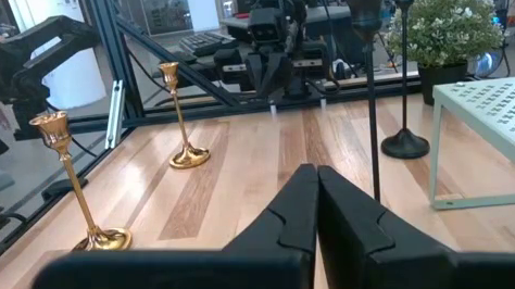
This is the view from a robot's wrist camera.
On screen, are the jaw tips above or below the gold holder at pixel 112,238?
Above
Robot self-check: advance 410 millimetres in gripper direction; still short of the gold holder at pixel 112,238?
No
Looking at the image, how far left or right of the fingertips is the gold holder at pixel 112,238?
Left 198 millimetres
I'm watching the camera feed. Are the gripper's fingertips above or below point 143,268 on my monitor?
Above
